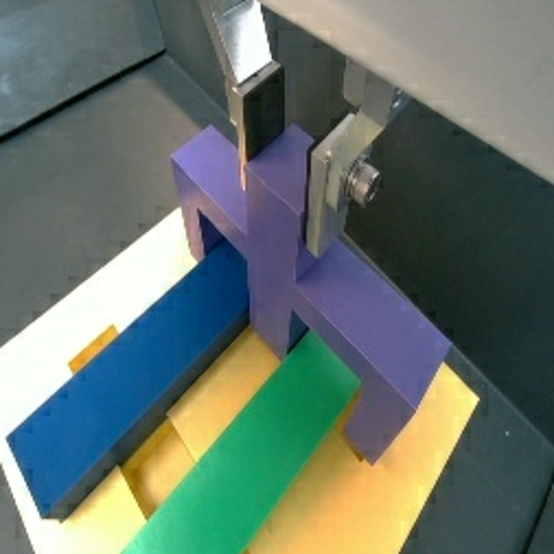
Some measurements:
- What distance separates pixel (49, 458) from the camera?
[A] 30.2cm
[B] 9.0cm
[C] 16.5cm
- C
- Determine whether pixel (145, 154) or pixel (377, 456) is closer to the camera.
[A] pixel (145, 154)
[B] pixel (377, 456)
- B
- Between pixel (377, 456) and pixel (449, 463), what's the distance?
[A] 20.6cm
[B] 39.4cm
[C] 10.8cm
- C
- How distant is pixel (309, 526) from pixel (244, 456)?
[A] 4.9cm
[B] 7.4cm
- A
- Find the depth of pixel (244, 456).
[A] 8.3cm
[B] 1.9cm
[C] 4.0cm
[D] 17.2cm
- D
